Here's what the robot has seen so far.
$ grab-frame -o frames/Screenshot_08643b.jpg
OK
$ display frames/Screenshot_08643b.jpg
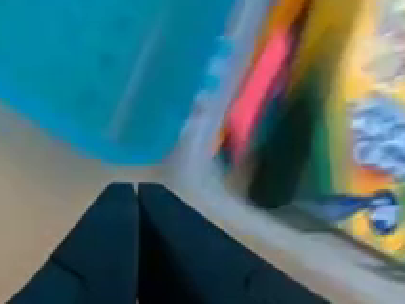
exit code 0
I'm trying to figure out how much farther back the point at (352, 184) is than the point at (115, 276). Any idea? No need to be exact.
0.16 metres
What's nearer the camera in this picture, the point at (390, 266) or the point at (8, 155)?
the point at (8, 155)
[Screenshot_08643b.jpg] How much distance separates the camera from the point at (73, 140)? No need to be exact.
0.21 metres
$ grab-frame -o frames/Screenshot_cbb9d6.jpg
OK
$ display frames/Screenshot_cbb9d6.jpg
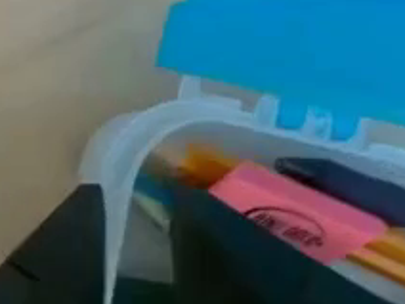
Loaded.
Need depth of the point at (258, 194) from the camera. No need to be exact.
0.15 metres
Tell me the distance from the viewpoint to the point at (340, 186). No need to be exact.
0.17 metres
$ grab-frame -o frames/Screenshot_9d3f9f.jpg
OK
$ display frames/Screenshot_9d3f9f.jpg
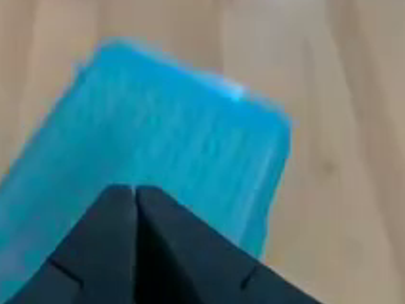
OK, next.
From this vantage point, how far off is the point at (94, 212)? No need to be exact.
0.09 metres
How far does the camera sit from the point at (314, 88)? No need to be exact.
0.46 metres
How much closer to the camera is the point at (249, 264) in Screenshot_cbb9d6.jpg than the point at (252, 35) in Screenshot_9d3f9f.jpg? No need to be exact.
0.41 metres
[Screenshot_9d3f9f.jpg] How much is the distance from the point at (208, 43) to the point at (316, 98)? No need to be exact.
0.09 metres
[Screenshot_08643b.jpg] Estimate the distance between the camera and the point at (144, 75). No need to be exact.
0.23 metres
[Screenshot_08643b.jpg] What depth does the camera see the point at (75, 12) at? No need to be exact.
0.22 metres
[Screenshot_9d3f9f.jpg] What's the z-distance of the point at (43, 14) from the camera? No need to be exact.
0.45 metres
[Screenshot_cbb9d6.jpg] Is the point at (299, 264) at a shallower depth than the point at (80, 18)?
yes
